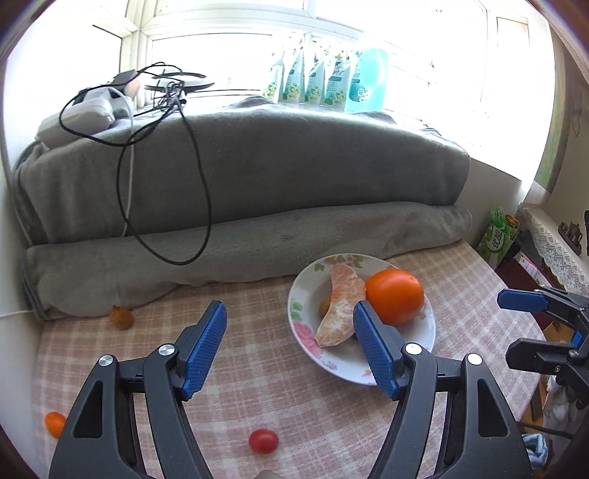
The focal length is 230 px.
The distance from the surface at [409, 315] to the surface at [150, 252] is 30.0cm.
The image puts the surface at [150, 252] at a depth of 22.5cm.
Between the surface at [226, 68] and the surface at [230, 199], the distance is 80.6cm.
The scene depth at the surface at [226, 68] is 68.6cm.
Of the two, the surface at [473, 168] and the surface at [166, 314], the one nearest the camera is the surface at [166, 314].
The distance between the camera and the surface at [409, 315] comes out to 21.5cm.
